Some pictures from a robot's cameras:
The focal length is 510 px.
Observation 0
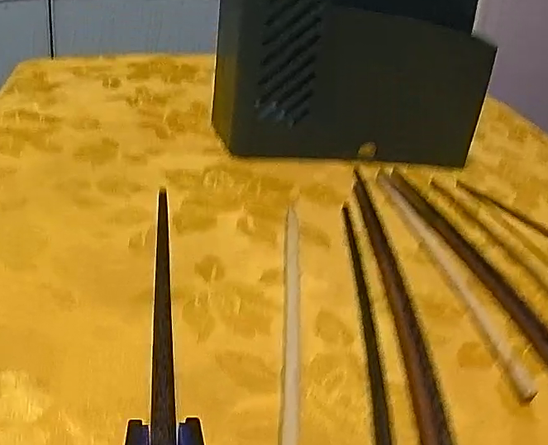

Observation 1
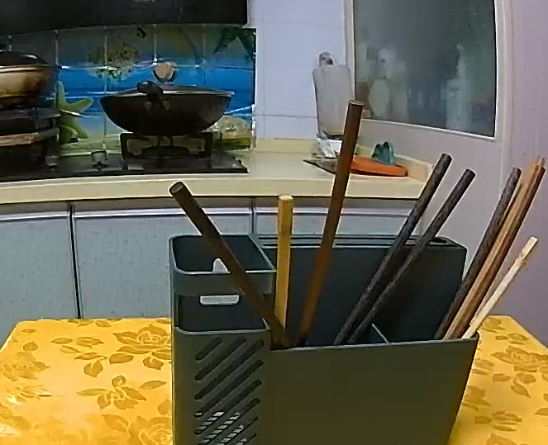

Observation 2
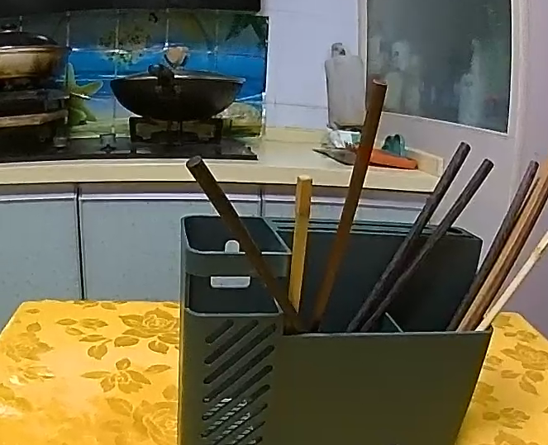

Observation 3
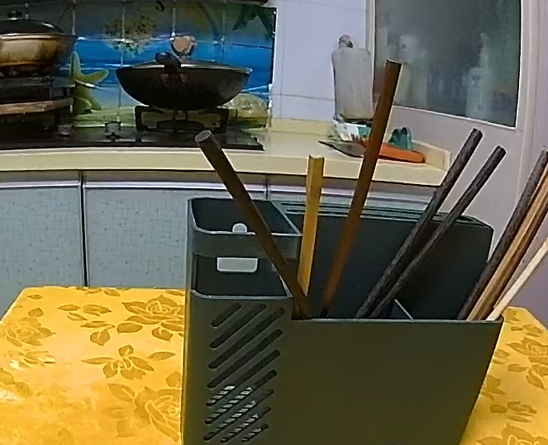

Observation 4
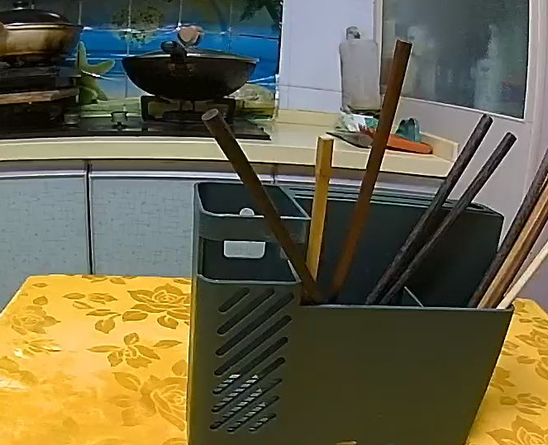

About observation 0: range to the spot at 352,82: 347 mm
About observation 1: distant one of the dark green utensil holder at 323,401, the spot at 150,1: the spot at 150,1
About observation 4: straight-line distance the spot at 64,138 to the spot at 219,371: 807 mm
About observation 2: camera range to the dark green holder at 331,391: 300 mm
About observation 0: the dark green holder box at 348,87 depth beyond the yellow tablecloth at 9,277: 136 mm
